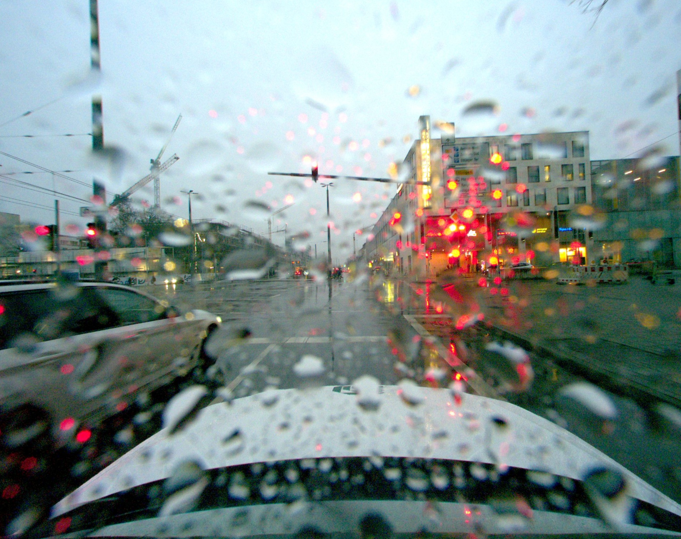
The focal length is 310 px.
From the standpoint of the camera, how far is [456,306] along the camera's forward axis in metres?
11.5

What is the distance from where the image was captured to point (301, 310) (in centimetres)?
4259

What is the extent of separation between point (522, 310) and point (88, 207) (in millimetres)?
17168

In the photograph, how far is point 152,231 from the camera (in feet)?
47.9

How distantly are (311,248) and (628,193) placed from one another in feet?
168

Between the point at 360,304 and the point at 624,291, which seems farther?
the point at 360,304

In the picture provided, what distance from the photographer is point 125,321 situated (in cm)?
329

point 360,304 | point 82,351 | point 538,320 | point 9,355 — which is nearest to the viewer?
point 9,355

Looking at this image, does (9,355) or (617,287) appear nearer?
(9,355)

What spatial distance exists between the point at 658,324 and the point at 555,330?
7.01ft

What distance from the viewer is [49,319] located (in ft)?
8.39

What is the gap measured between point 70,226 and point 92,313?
13711 mm

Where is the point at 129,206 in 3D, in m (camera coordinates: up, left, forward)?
(2.71, 9.16, 14.02)

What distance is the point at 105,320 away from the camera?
308cm

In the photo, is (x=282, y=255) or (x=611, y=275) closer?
(x=611, y=275)

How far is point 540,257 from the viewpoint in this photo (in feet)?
161

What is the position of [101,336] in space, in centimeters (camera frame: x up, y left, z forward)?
(-60, 216, 295)

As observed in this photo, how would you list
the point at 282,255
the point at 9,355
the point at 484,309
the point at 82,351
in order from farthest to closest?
1. the point at 282,255
2. the point at 484,309
3. the point at 82,351
4. the point at 9,355

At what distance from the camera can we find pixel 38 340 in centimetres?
241

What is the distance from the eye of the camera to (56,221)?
13.3 meters

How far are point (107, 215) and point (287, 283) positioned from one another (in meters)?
29.3

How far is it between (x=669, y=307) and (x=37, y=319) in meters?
12.6

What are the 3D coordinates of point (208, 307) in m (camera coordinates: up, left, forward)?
(-0.58, 2.04, 4.98)
